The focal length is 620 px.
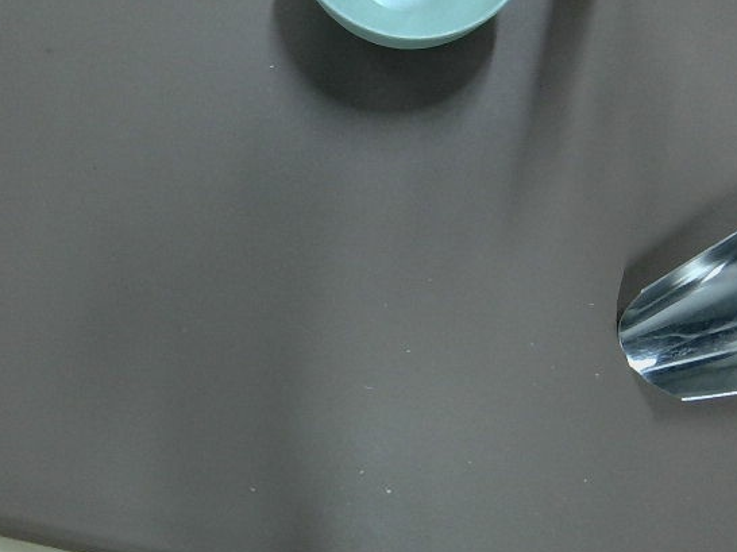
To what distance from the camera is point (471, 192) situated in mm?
377

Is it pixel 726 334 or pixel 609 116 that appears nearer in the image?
pixel 726 334

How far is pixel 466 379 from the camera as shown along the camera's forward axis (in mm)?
374

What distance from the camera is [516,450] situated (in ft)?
1.23

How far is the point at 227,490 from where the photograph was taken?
0.37m

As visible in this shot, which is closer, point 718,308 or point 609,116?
point 718,308

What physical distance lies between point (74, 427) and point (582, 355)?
0.995 feet

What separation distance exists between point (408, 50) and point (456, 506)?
276 mm

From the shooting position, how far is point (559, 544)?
37.3 centimetres

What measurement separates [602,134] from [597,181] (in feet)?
0.10

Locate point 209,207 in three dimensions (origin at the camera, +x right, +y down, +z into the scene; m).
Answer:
(-0.094, -0.041, 0.370)

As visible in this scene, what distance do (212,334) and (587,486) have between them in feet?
0.79

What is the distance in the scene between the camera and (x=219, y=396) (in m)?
0.37

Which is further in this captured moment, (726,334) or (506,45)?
(506,45)

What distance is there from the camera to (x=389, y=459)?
1.214ft

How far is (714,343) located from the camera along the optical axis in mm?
355

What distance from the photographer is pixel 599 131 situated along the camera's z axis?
382 millimetres

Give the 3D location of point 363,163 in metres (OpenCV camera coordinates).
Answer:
(-0.003, -0.067, 0.375)

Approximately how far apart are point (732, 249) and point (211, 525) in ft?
1.11

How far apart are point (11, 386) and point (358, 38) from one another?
0.29 metres

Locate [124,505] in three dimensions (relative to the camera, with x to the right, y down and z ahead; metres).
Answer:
(-0.142, 0.134, 0.363)
